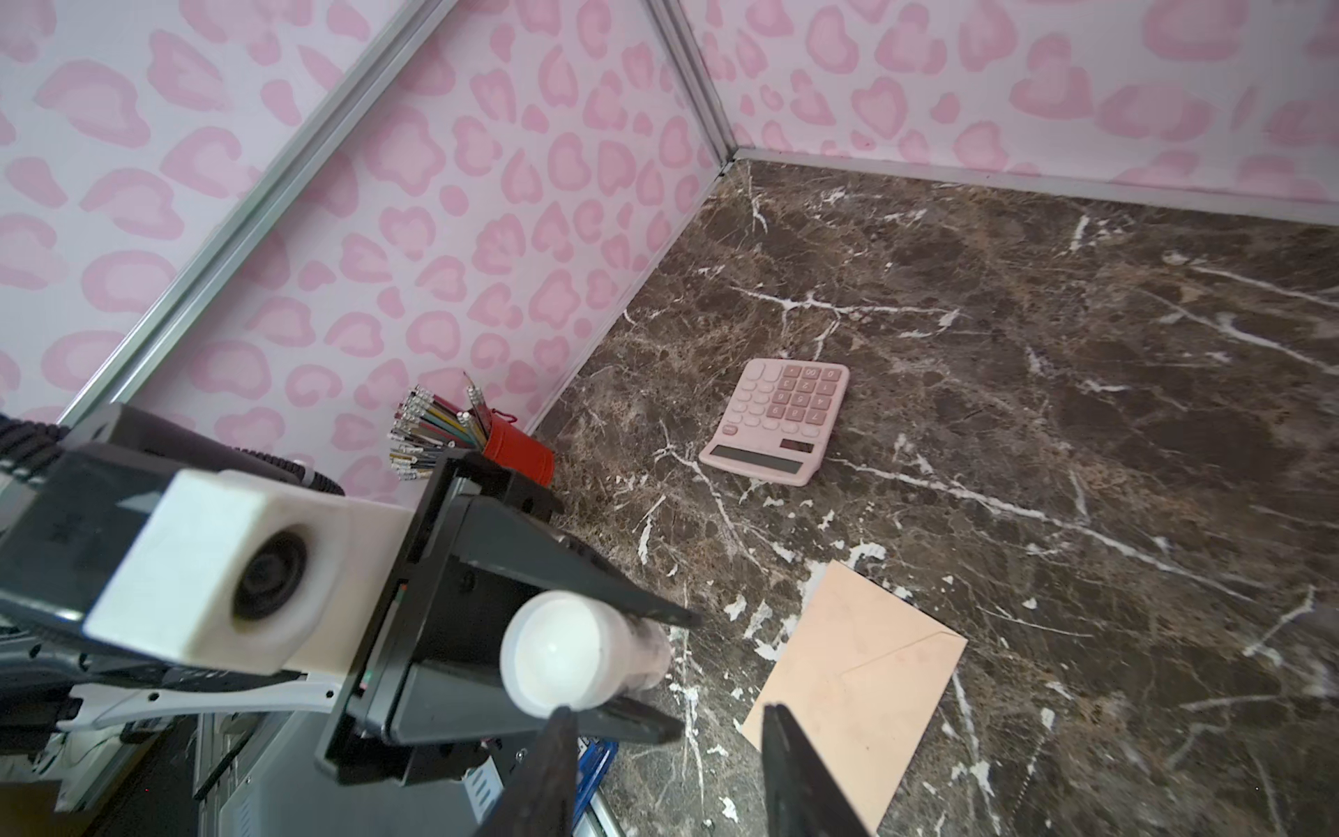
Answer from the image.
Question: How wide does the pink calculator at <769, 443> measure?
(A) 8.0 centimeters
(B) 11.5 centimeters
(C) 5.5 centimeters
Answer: B

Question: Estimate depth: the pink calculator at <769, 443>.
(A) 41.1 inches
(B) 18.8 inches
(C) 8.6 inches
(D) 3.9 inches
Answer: B

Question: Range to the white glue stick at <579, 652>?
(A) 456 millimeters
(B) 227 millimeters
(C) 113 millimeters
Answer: C

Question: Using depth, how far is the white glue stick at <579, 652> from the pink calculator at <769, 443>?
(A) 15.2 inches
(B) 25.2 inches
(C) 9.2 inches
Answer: A

